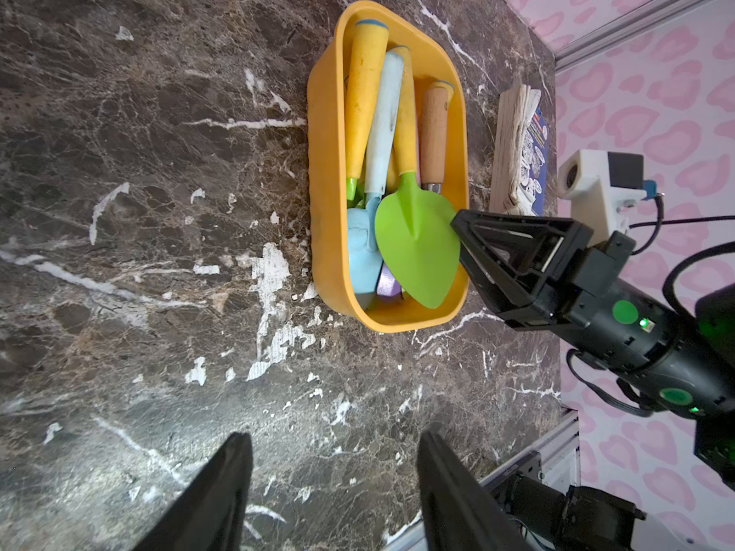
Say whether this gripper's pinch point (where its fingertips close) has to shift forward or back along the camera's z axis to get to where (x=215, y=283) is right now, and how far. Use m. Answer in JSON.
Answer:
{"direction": "forward", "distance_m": 0.125}

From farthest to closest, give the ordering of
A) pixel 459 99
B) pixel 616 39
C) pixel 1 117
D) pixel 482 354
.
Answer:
pixel 616 39 > pixel 482 354 > pixel 459 99 > pixel 1 117

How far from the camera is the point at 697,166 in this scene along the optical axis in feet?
2.031

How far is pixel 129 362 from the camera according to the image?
0.183 meters

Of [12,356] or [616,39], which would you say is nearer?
[12,356]

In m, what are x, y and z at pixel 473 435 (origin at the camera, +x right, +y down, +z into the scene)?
(0.145, 0.209, 0.450)

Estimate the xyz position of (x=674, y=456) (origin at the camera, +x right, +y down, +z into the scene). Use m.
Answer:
(0.558, 0.312, 0.634)

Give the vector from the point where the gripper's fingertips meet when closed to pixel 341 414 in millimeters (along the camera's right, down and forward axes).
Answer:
(-16, 76, 201)

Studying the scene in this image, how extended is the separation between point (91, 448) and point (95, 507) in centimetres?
3.4

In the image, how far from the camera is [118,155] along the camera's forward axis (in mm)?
180

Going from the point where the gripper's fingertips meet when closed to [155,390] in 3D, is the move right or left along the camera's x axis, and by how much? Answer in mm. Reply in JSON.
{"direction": "left", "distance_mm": 131}

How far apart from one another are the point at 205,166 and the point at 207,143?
0.017 meters

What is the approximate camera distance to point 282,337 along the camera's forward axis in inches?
10.06

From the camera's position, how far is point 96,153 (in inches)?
6.80

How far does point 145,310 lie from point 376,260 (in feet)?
0.587

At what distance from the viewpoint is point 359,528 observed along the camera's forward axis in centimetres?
30.9

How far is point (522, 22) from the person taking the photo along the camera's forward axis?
595 mm

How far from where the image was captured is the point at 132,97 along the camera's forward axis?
0.186 m

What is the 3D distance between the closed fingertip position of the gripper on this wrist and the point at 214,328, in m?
0.162

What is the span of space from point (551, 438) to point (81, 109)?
2.593 feet

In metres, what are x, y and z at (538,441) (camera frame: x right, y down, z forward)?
(0.303, 0.280, 0.593)

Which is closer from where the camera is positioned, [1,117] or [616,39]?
[1,117]

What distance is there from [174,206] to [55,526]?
191mm

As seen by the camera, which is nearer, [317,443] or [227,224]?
[227,224]

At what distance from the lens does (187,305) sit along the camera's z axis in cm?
20.6

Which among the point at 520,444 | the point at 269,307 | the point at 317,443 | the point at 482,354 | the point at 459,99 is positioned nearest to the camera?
the point at 269,307

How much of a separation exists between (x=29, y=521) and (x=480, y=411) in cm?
47.0
